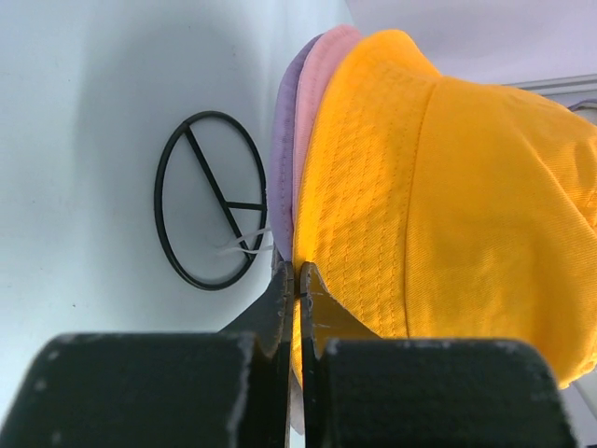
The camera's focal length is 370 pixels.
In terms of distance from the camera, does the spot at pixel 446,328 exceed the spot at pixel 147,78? No
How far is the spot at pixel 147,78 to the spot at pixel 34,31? ~65 millimetres
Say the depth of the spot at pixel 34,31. ~167 millimetres
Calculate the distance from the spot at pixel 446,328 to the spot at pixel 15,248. ~190 millimetres
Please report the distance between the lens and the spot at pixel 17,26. ~160 millimetres
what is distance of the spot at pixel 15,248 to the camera ~161 millimetres
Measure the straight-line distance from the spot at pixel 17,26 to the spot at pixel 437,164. ~194 millimetres
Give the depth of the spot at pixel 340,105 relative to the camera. ~169 millimetres
